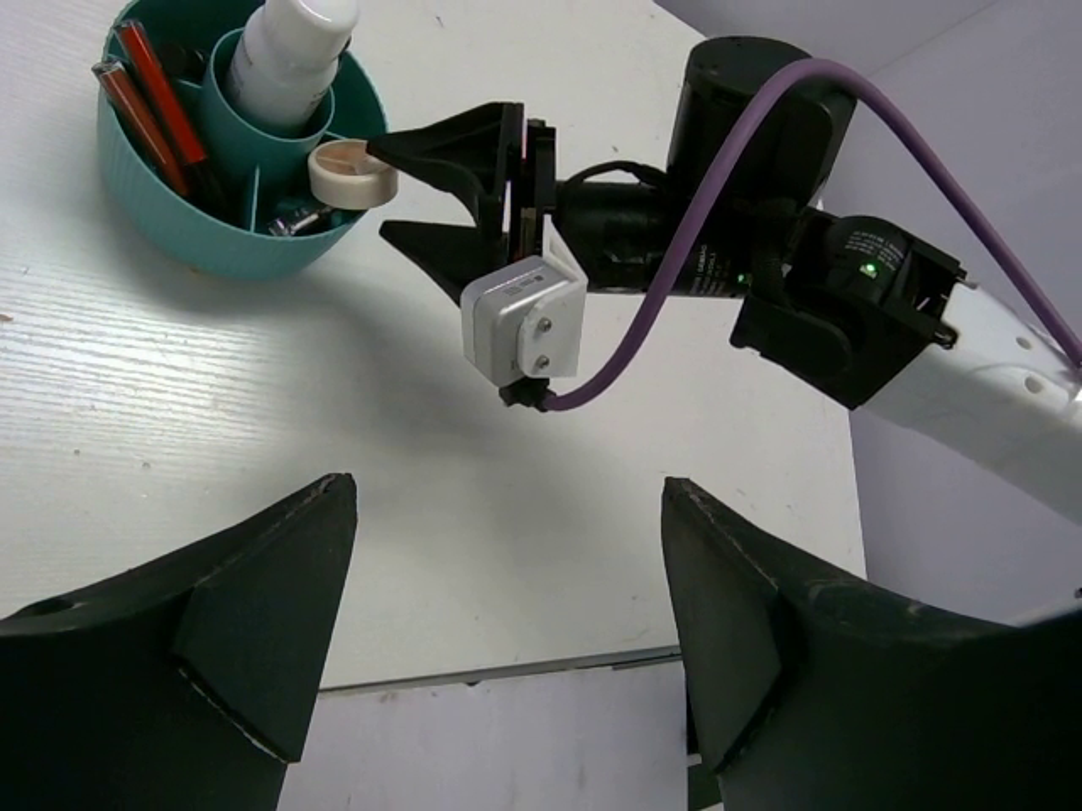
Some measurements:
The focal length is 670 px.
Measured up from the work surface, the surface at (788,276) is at 26.7 cm.
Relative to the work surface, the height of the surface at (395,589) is 0.0 cm.
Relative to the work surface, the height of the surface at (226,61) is 12.1 cm.
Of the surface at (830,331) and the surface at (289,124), the surface at (830,331) is higher.
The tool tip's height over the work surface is 30.7 cm.
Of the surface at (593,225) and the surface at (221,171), the surface at (593,225) is higher.
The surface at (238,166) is 8.5 cm above the work surface.
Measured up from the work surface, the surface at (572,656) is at 0.0 cm.
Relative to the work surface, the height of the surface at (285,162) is 9.9 cm.
